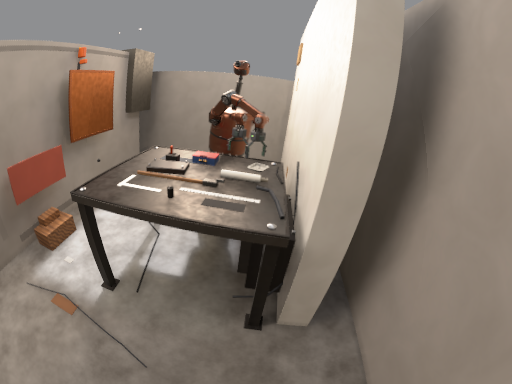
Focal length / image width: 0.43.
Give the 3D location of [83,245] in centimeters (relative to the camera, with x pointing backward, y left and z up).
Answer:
(-159.5, 164.7, -51.1)

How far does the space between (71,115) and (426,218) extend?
9.990ft

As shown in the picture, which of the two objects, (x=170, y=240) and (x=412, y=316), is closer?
(x=412, y=316)

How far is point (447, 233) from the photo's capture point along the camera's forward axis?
69.8cm

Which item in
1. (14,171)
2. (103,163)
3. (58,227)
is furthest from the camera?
(103,163)

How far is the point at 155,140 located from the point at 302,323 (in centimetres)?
387.7

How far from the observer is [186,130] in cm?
370.7

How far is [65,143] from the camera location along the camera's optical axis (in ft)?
5.756

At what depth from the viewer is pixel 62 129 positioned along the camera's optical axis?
1.660m

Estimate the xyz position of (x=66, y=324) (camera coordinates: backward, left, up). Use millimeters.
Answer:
(-886, 1281, -896)

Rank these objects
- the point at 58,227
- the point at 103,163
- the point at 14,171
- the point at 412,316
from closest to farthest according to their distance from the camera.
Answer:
the point at 412,316 < the point at 14,171 < the point at 58,227 < the point at 103,163

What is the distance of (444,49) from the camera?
26.44 inches

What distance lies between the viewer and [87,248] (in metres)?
1.579

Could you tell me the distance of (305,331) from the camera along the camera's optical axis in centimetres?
126.8

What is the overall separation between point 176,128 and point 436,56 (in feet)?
12.657

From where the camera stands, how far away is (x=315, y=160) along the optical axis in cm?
109.3

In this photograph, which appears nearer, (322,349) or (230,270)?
(322,349)

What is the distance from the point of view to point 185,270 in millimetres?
1653

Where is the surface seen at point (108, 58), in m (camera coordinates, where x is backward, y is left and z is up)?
(-2.034, 1.932, 1.748)

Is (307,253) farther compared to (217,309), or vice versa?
(217,309)

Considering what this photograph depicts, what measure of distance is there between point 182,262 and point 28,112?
6.843 ft

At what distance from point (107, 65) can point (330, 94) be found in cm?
283.4

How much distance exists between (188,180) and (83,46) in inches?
87.70
